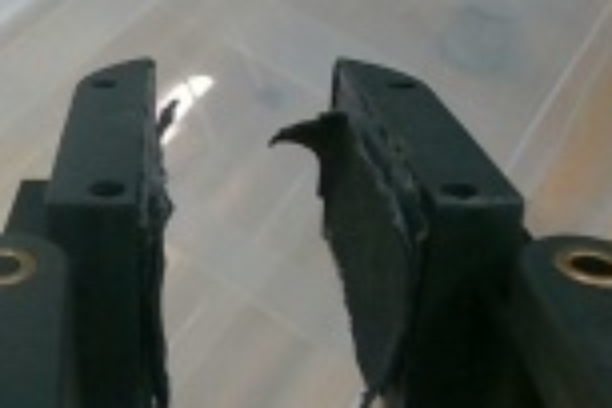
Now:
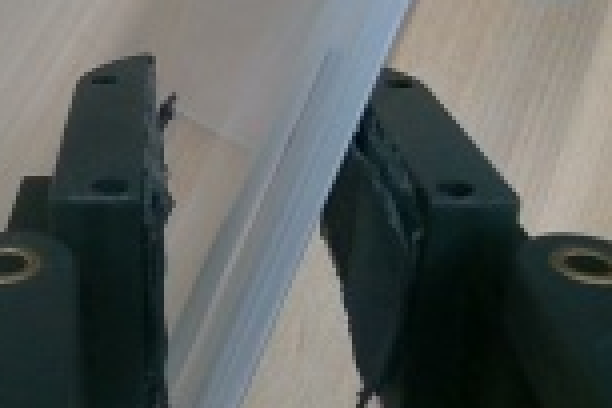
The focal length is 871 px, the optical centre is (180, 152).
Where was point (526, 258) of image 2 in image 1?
on the gripper
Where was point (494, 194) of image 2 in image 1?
on the gripper
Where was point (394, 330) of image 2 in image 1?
on the gripper
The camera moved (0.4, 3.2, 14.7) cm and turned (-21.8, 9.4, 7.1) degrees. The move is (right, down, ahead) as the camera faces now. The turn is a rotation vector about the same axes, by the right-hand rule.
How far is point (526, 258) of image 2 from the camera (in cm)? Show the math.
Same point in image 1: it moves with the camera, so can't triangulate
Estimated depth ≈ 7.7 cm
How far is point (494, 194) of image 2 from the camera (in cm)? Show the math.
Same point in image 1: it moves with the camera, so can't triangulate
Estimated depth ≈ 8.1 cm
